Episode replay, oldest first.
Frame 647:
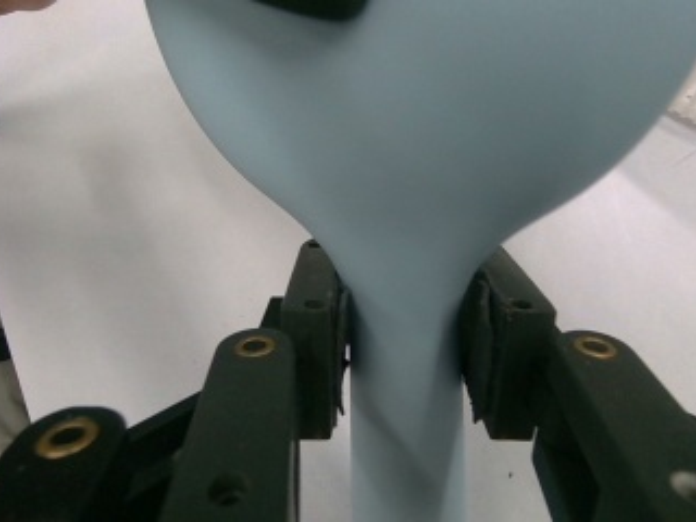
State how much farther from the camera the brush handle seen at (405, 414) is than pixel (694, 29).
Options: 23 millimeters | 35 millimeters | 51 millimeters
23 millimeters
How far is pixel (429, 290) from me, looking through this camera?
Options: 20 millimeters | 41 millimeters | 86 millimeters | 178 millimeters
86 millimeters
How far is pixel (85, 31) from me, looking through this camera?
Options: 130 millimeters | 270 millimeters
270 millimeters
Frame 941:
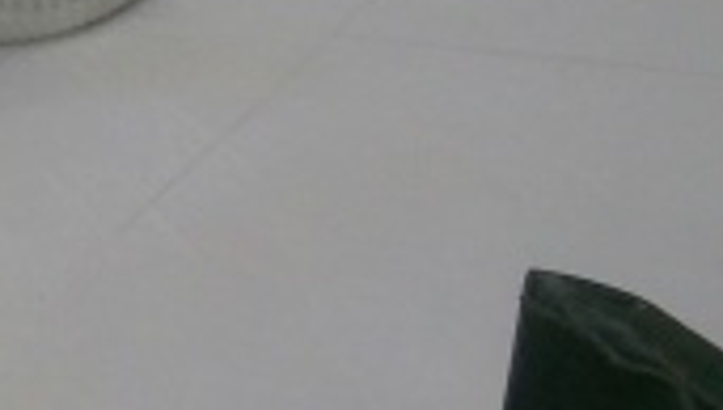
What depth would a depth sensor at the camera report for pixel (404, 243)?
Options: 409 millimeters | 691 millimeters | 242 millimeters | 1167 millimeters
242 millimeters
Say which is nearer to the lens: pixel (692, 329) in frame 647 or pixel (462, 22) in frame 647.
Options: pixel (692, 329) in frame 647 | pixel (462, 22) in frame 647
pixel (462, 22) in frame 647
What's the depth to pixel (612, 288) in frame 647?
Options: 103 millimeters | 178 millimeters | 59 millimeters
178 millimeters
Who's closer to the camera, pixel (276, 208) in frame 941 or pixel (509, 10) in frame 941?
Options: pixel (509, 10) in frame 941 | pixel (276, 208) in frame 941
pixel (276, 208) in frame 941
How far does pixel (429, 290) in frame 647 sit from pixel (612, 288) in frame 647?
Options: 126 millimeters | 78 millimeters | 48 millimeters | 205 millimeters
126 millimeters
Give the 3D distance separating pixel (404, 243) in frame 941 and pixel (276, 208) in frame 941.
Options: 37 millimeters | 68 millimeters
37 millimeters
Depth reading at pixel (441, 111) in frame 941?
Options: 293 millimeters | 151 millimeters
293 millimeters
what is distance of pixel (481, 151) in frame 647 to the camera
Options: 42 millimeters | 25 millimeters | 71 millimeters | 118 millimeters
71 millimeters
